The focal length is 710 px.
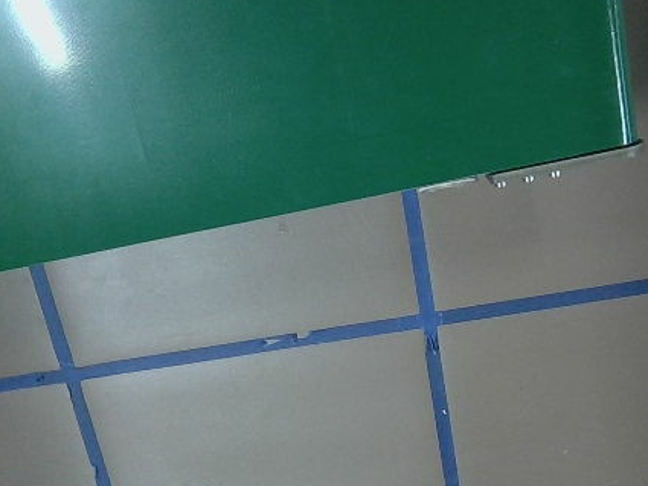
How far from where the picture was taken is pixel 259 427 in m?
0.496

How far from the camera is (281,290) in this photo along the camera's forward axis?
0.466 metres

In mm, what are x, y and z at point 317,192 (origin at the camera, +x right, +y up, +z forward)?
(-3, 26, 371)

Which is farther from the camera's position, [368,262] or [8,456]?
[8,456]

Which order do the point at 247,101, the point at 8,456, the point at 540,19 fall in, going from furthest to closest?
the point at 8,456
the point at 247,101
the point at 540,19

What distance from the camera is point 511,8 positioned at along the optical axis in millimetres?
340

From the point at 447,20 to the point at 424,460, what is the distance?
0.986ft

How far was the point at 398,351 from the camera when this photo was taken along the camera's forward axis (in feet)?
1.545

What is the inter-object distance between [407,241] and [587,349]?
14.1 centimetres

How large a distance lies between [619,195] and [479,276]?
3.95 inches

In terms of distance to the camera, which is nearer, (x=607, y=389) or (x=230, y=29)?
(x=230, y=29)

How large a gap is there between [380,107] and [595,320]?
213 mm

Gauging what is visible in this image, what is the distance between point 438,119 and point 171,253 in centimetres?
20.3

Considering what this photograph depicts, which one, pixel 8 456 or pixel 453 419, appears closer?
pixel 453 419

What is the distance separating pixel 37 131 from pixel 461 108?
8.60 inches

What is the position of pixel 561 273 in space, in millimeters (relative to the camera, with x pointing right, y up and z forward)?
(153, -20, 446)

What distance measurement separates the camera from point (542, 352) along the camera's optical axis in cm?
46.2

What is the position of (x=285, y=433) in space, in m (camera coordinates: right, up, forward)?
(-0.026, -0.132, 0.495)

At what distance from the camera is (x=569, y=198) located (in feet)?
1.419

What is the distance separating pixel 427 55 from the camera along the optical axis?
35.0 cm

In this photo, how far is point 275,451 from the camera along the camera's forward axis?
19.69 inches

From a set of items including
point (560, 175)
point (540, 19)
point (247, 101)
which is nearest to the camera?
point (540, 19)

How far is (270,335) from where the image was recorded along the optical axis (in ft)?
1.561
